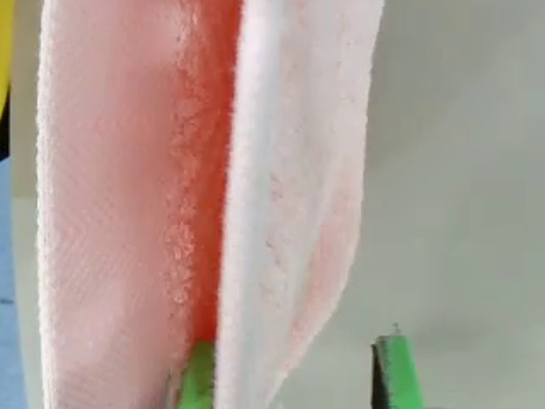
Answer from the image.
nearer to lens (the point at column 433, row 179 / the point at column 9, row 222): the point at column 433, row 179
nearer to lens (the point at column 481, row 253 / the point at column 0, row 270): the point at column 481, row 253
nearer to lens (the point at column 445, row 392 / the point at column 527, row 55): the point at column 527, row 55
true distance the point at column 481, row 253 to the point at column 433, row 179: 3 inches
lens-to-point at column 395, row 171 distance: 18 inches
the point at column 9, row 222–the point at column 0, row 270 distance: 6 inches
